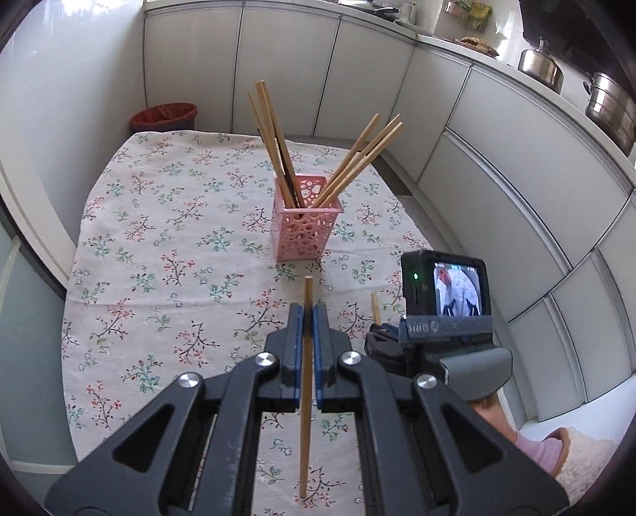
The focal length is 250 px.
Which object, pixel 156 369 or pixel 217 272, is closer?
pixel 156 369

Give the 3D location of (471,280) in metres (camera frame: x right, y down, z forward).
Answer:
(0.135, 0.024, 0.167)

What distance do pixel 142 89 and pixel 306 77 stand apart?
70.0cm

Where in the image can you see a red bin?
(165, 117)

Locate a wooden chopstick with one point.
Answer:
(305, 417)

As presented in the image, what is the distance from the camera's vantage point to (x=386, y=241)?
1.326 ft

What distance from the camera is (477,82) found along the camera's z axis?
1.829 ft

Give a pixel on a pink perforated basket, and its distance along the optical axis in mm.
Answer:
[304,228], 295 mm

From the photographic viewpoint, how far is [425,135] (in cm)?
90.1

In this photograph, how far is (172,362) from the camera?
22.0cm

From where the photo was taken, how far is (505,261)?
618 mm

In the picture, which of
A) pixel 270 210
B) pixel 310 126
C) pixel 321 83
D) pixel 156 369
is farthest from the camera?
pixel 310 126

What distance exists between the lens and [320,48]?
2.476ft

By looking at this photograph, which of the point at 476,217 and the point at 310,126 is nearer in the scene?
the point at 476,217

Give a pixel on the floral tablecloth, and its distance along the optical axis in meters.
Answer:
(167, 254), 0.306 meters

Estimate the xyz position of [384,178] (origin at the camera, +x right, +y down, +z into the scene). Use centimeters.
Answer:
(39.4, -36.7, 115.8)

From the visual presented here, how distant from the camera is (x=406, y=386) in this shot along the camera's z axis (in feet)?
0.21

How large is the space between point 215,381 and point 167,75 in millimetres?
1096

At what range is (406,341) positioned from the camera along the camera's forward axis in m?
0.14

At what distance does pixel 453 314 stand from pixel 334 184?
0.20 metres

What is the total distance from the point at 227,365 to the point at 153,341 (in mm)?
94
